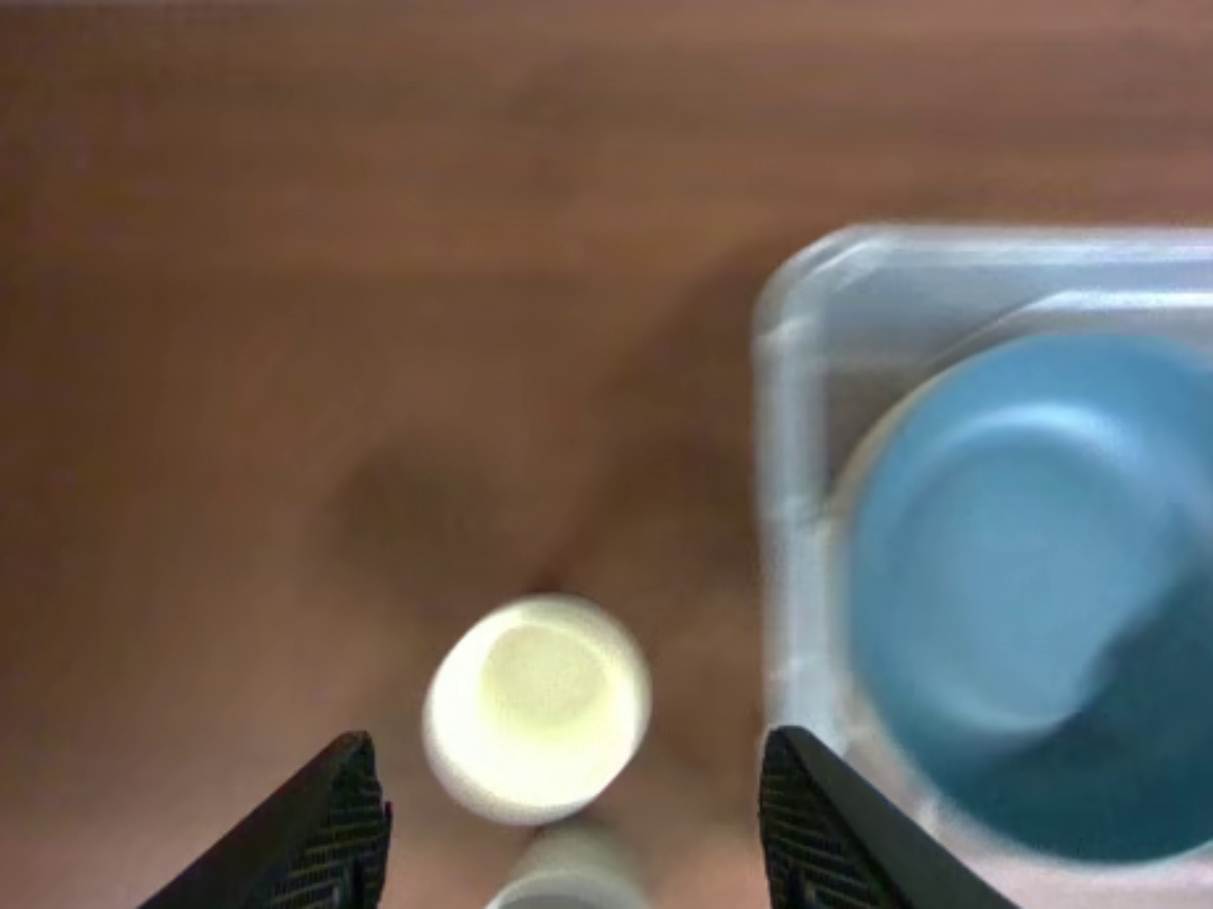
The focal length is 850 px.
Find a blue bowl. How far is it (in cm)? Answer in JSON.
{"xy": [1093, 588], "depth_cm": 36.9}
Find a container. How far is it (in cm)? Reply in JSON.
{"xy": [897, 299], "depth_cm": 32.8}
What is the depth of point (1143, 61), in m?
0.41
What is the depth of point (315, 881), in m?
0.07
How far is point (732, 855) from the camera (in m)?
0.39
